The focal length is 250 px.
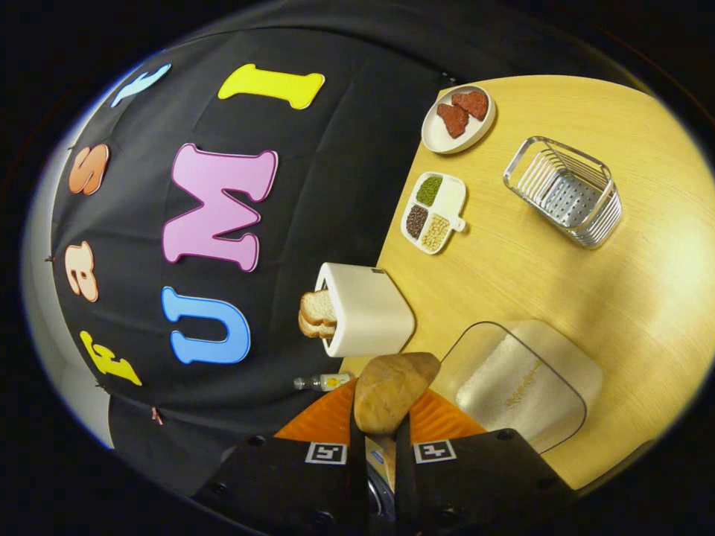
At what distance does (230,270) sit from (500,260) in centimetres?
64.3

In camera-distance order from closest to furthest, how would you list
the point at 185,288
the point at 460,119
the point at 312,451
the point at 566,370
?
the point at 312,451 → the point at 566,370 → the point at 460,119 → the point at 185,288

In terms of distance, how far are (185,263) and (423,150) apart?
713 mm

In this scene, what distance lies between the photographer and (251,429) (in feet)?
2.27

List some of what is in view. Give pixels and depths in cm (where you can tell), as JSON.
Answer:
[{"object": "empty wire chopstick holder", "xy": [565, 190]}, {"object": "rice container", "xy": [524, 384]}, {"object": "small bottle", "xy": [321, 382], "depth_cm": 65.1}, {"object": "white toaster", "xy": [365, 311], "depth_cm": 41.0}]

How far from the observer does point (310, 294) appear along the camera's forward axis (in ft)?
1.51

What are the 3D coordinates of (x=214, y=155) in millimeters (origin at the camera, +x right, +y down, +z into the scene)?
(-383, -336, 481)

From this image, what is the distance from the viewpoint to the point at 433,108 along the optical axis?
0.41 m

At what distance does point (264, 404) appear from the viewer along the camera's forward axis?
2.400ft

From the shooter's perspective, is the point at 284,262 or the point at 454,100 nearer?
the point at 454,100

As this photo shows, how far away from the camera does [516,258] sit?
27.2cm

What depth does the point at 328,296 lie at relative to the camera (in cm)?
46.1

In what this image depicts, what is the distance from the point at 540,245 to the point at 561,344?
0.470 ft

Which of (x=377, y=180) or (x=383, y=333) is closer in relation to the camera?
(x=383, y=333)

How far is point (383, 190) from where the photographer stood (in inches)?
25.81

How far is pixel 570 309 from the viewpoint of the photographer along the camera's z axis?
0.19m

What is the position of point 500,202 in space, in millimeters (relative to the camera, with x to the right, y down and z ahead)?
(211, -114, 300)

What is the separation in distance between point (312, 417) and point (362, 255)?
0.64 meters
